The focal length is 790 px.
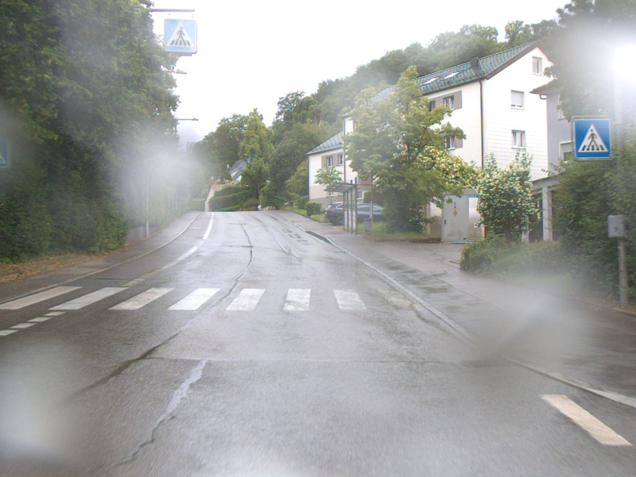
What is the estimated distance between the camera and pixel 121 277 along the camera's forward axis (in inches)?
772

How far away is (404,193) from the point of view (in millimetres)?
41083

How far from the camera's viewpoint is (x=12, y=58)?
15.8 metres

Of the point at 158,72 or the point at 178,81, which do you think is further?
the point at 178,81

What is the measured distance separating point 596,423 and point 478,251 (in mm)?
14604

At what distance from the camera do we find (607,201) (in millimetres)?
12727

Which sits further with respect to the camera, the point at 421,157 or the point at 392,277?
the point at 421,157

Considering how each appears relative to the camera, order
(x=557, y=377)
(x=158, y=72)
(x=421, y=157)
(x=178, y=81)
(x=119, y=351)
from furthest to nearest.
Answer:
(x=421, y=157) > (x=178, y=81) > (x=158, y=72) > (x=119, y=351) > (x=557, y=377)

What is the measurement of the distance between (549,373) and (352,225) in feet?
122

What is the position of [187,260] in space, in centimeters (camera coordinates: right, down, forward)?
(-419, 68, 2555)

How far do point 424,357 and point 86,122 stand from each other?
15074 millimetres

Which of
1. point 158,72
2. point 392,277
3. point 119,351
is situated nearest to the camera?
point 119,351

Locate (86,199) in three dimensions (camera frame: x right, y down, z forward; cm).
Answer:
(-745, -120, 2579)

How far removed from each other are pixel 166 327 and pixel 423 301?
5.21 m

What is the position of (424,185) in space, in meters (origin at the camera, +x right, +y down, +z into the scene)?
(5.29, -2.51, 38.73)

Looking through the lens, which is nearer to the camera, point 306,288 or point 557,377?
point 557,377

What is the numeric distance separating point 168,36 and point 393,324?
32.7 feet

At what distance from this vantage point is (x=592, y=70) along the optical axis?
1436 inches

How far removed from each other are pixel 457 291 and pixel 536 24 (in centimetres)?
587

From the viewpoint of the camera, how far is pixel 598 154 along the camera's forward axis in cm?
1227

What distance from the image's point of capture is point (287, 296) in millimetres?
15268

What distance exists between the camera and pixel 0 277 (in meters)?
18.1

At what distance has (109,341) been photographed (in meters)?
9.99
